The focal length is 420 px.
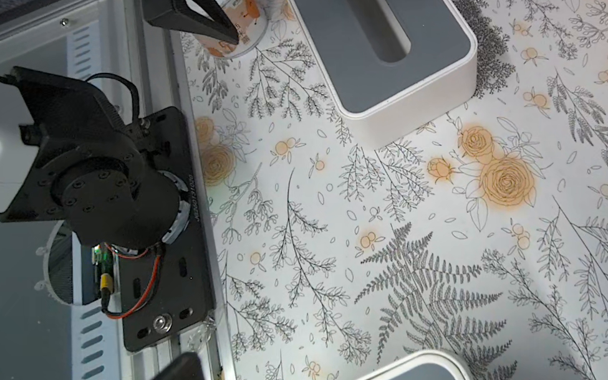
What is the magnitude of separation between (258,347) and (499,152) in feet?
0.787

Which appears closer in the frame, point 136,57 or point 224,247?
point 224,247

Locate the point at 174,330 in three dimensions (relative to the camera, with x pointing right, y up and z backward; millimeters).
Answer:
(-93, -99, -375)

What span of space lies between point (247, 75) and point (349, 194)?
0.167m

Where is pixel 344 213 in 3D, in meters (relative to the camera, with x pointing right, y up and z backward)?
(0.038, -0.018, -0.361)

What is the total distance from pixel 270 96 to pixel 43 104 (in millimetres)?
180

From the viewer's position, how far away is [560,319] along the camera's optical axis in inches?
10.88

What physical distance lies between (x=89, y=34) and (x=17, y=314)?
0.923 feet

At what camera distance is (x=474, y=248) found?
313 millimetres

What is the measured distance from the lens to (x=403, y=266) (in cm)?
33.0

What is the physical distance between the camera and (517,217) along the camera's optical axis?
1.004ft

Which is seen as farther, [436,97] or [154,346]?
[154,346]

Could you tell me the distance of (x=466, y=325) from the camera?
30.0cm

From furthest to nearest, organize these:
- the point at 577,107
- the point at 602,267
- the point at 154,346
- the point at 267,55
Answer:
the point at 267,55 → the point at 154,346 → the point at 577,107 → the point at 602,267

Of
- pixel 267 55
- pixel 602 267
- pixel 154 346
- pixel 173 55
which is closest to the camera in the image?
pixel 602 267

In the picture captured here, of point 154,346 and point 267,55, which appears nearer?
point 154,346

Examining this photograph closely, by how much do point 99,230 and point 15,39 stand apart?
36.3 cm

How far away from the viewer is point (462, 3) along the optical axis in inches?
15.01

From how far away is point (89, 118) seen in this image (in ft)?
1.024

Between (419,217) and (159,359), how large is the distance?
0.229 meters

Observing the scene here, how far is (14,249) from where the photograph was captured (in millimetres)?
475

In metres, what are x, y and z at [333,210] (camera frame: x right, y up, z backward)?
(0.029, -0.015, -0.365)

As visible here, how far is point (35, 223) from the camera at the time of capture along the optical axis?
18.80 inches
